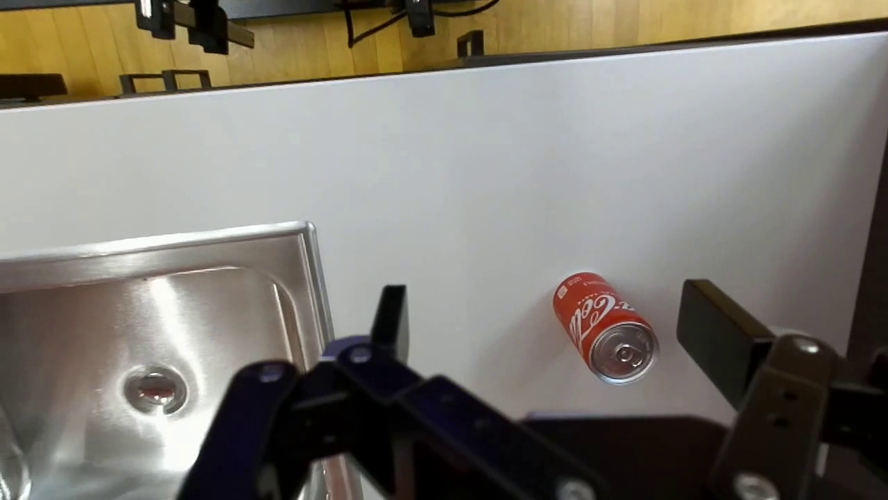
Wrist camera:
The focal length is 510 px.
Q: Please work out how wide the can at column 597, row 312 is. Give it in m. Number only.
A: 0.055
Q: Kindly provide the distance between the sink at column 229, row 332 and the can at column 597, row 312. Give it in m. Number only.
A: 0.327
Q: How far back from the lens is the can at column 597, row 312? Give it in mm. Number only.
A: 399
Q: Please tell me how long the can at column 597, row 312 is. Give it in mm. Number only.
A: 108
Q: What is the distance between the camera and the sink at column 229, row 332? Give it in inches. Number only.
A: 18.3
